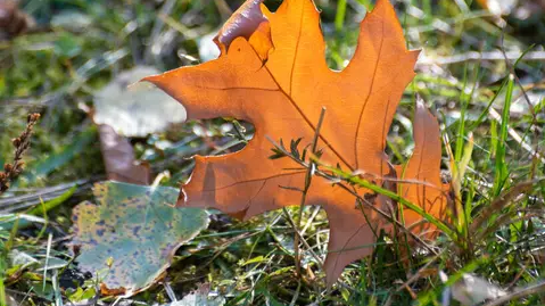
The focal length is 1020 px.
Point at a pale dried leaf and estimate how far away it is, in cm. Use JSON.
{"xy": [131, 234], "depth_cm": 38.3}
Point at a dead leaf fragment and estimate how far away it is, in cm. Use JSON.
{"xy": [298, 115], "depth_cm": 35.1}
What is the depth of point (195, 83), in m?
0.339
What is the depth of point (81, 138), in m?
0.469
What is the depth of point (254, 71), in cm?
34.0
